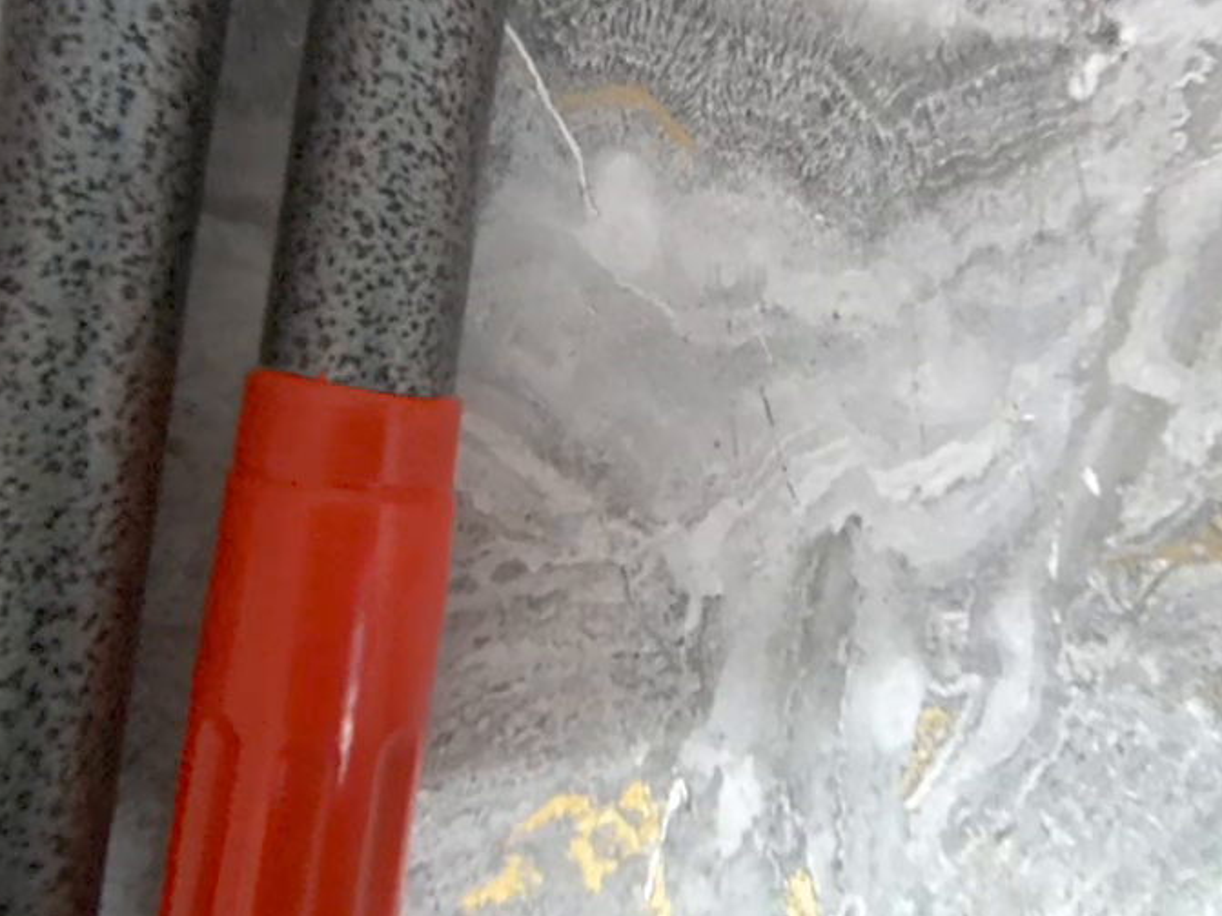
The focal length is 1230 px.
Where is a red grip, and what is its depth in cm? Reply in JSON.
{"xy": [334, 530], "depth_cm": 13.0}
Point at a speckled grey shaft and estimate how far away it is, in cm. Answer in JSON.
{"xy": [370, 272], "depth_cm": 13.2}
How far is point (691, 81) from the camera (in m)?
0.165
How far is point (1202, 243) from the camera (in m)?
0.180
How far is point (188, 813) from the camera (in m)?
0.130
